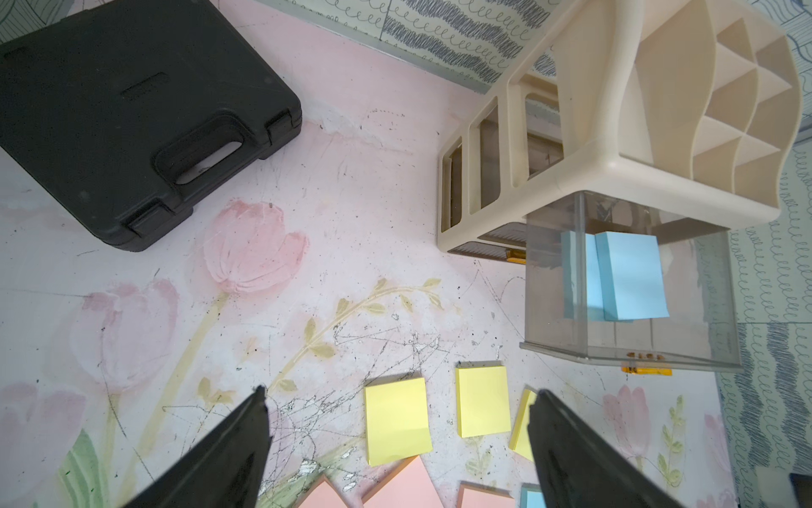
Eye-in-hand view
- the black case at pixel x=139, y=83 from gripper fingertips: 14.5 in.
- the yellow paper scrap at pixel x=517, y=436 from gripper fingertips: 15.0 in.
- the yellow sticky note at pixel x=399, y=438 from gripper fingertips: 11.3 in.
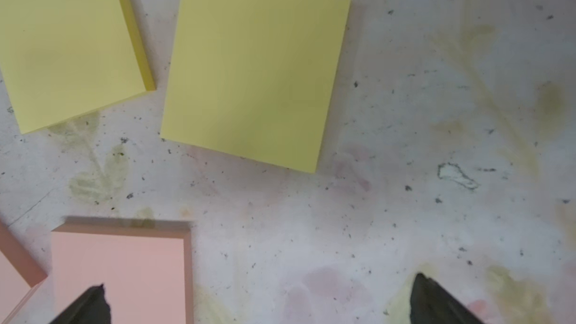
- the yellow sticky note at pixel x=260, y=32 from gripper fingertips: 4.0 in.
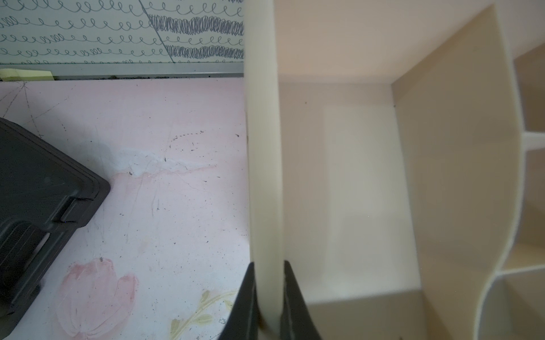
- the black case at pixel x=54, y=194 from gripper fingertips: 12.0 in.
